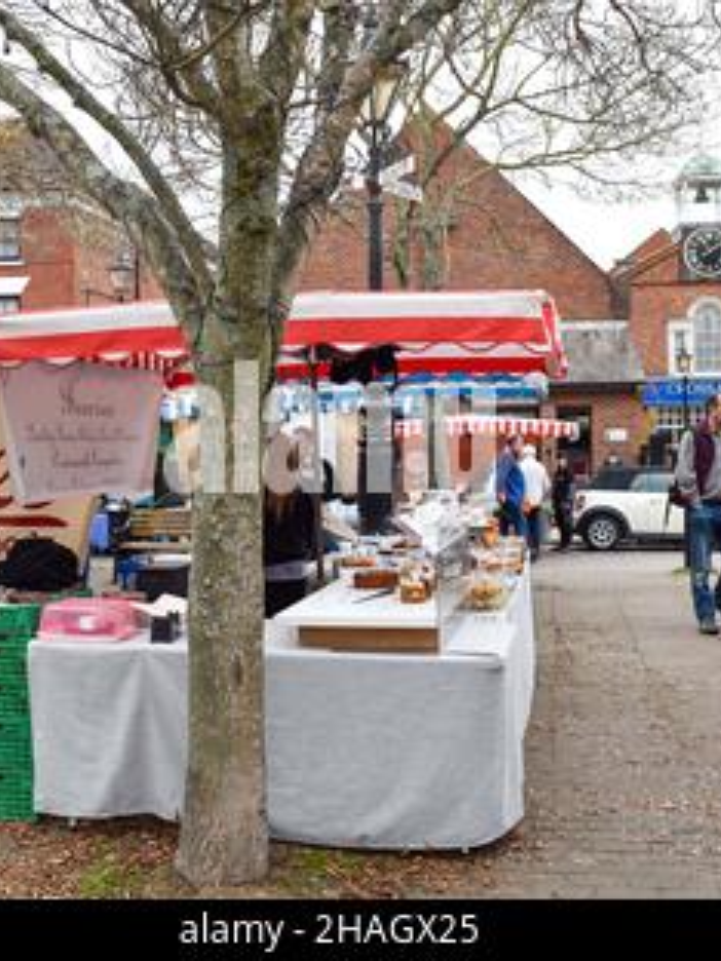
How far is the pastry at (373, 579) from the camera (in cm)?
591.4
